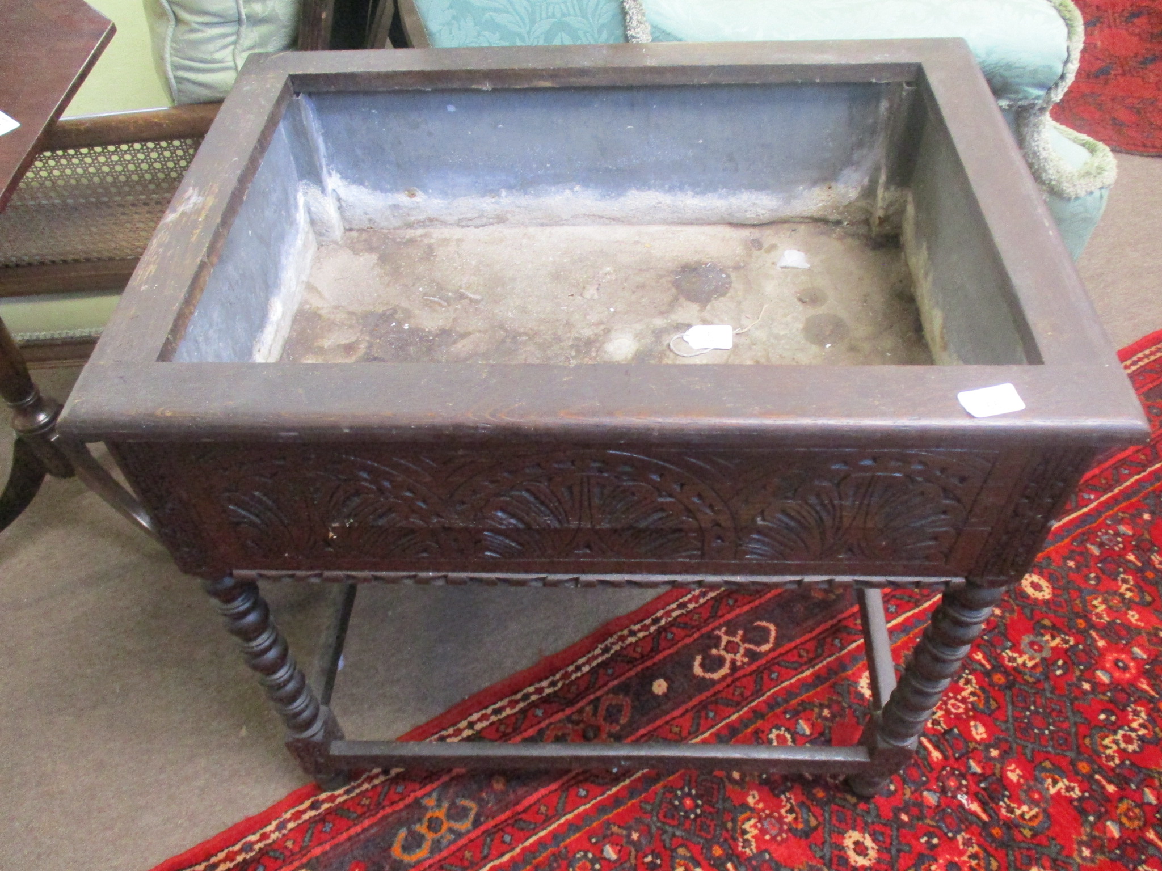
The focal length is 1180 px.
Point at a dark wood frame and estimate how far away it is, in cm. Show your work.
Position in the image: (607, 405)
Opposite edges: (70, 405), (1135, 405)
Apparent size = 1135 - 70 = 1065 px
Real size ≈ 74.5 cm
Distance from the camera = focal length * real size / apparent size = 1180 * 74.5 / 1065 = 82.5 cm
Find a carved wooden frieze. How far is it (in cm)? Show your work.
Position in the image: (557, 506)
Opposite edges: (146, 499), (968, 506)
Apparent size = sqrt((968 - 146)^2 + (506 - 499)^2) = 822 px
Real size ≈ 59.2 cm
Distance from the camera = focal length * real size / apparent size = 1180 * 59.2 / 822 = 85.0 cm
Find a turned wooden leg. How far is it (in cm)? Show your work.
Position in the image: (924, 682)
Opposite edges: (859, 793), (980, 587)
Apparent size = sqrt((980 - 859)^2 + (793 - 587)^2) = 239 px
Real size ≈ 20.3 cm
Distance from the camera = focal length * real size / apparent size = 1180 * 20.3 / 239 = 100.2 cm
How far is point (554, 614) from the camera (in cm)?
134.5
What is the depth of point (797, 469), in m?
0.814
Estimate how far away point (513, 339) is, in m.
1.082
